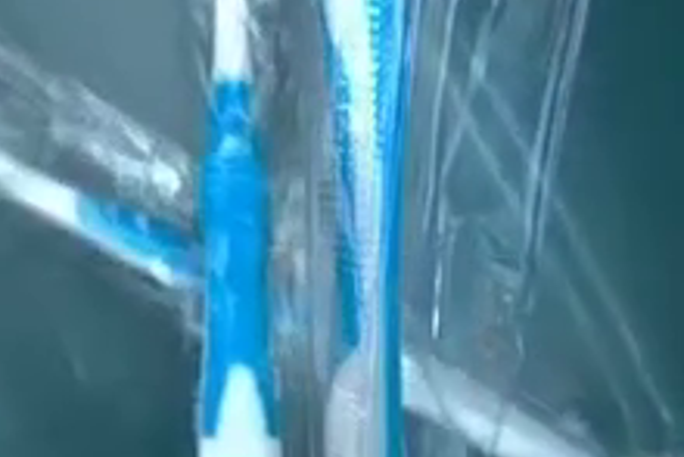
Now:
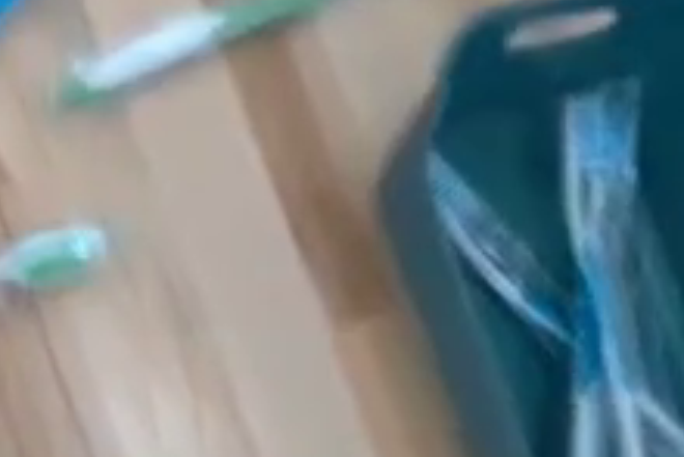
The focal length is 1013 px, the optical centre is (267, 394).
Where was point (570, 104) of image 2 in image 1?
out of view
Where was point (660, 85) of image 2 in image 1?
out of view
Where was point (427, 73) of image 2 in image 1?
out of view
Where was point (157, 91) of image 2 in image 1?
out of view
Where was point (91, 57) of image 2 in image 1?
out of view
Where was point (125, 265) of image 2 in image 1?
out of view
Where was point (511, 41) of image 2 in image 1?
out of view
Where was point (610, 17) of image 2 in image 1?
out of view
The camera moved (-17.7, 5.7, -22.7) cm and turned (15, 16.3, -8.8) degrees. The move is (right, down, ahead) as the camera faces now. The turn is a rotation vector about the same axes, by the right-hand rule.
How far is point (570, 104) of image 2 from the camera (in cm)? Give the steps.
In image 1: out of view, so can't triangulate
Estimated depth ≈ 39.3 cm
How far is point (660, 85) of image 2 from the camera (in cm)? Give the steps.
In image 1: out of view, so can't triangulate
Estimated depth ≈ 38.8 cm
